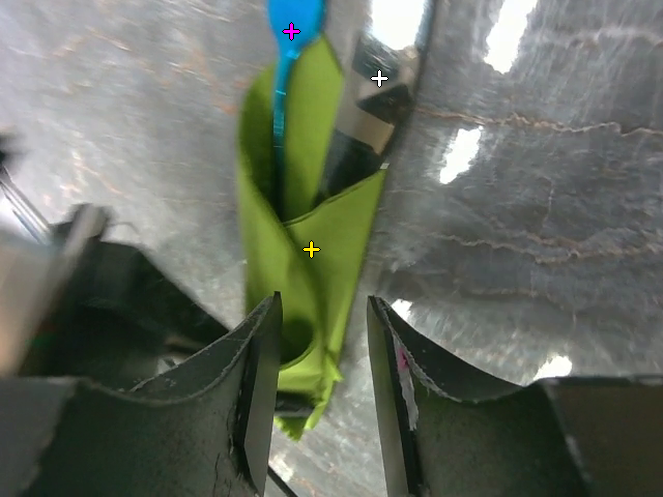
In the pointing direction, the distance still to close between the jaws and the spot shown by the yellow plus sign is 0.015 metres.
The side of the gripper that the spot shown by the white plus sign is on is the right.
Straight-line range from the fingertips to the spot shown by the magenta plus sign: 0.092 metres.
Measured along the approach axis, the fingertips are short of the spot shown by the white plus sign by 0.030 metres.
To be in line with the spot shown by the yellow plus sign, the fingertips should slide 0.005 metres to the left.
